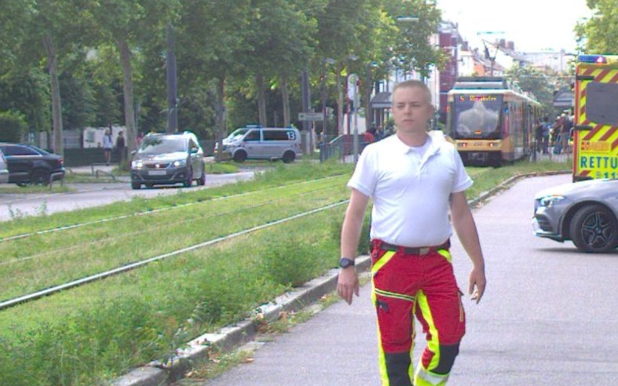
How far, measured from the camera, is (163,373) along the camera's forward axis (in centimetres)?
1565

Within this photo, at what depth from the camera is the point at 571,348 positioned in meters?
19.1

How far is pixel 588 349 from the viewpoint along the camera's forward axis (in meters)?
19.2

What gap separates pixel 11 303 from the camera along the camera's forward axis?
24.0 metres

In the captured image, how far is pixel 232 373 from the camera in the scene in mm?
16654

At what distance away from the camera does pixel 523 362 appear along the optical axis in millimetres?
18088
